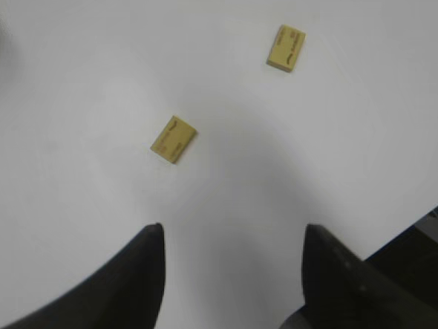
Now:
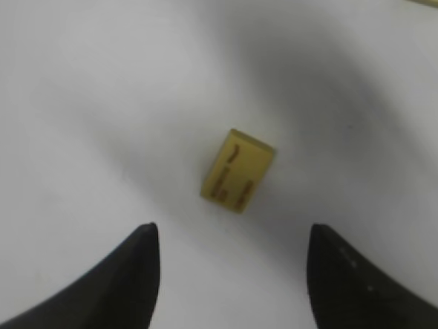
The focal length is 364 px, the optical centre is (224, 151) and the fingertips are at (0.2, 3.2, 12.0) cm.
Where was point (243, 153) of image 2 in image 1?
[178, 126]
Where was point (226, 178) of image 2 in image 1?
[166, 139]
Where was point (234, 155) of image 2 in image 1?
[173, 126]
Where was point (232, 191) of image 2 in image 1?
[169, 148]
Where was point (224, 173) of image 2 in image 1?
[166, 136]
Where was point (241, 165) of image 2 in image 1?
[176, 133]
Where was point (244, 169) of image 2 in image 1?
[177, 135]
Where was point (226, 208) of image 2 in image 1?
[165, 158]
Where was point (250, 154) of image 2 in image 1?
[182, 128]
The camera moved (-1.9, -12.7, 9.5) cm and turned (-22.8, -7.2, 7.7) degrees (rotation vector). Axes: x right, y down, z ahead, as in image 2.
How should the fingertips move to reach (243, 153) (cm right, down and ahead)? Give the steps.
In image 1: (178, 126)
Lens distortion: small
Without the rotation = (178, 126) rotated by (22.8, 7.2, -7.7) degrees = (208, -27)
Disparity in y = -27 - 153 = -180 px
Pixels from centre = -27 - 151 = -178 px
Depth = (focal length * move down - pixels from centre * move ahead) / disparity = (364 * (-12.7) - (-178) * 9.5) / (-180) = (-4622.8 - (-1691)) / (-180) = -2931.8 / (-180) = 16.3 cm
Right of the camera = (x - centre x) * depth / focal length = (243 - 224) * 16.3 / 364 = 0.9 cm
Down from the camera = (y - centre y) * depth / focal length = (153 - 151) * 16.3 / 364 = 0.1 cm
Offset = (right, down, depth) - fingertips = (0.9, 0.1, 16.3) - (0.2, 3.2, 12.0) = (0.7, -3.1, 4.3) cm
Between the fingers? no
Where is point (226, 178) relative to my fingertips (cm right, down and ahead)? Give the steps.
In image 1: (166, 139)
Lens distortion: small
Without the rotation = (166, 139) rotated by (22.8, 7.2, -7.7) degrees = (198, -9)
Disparity in y = -9 - 178 = -187 px
Pixels from centre = -9 - 151 = -160 px
Depth = (focal length * move down - pixels from centre * move ahead) / disparity = (364 * (-12.7) - (-160) * 9.5) / (-187) = (-4622.8 - (-1520)) / (-187) = -3102.8 / (-187) = 16.6 cm
Right of the camera = (x - centre x) * depth / focal length = (226 - 224) * 16.6 / 364 = 0.1 cm
Down from the camera = (y - centre y) * depth / focal length = (178 - 151) * 16.6 / 364 = 1.2 cm
Offset = (right, down, depth) - fingertips = (0.1, 1.2, 16.6) - (0.2, 3.2, 12.0) = (-0.1, -2.0, 4.6) cm
Between the fingers? no
